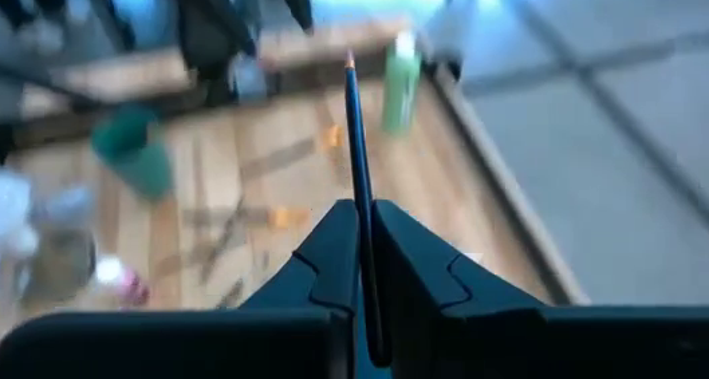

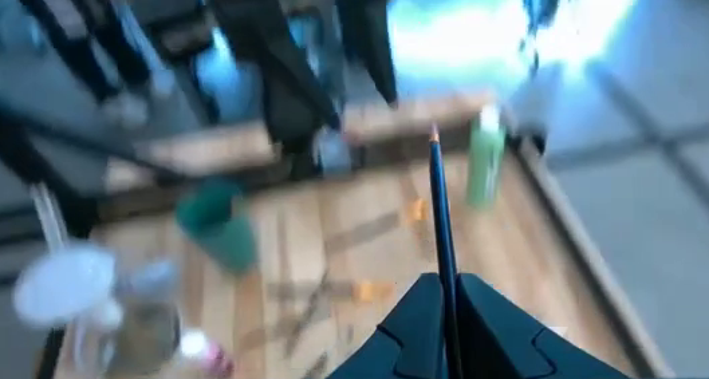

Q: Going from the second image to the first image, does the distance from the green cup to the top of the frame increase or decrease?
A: decrease
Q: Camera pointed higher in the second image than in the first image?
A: yes
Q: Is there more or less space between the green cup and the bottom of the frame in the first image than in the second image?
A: more
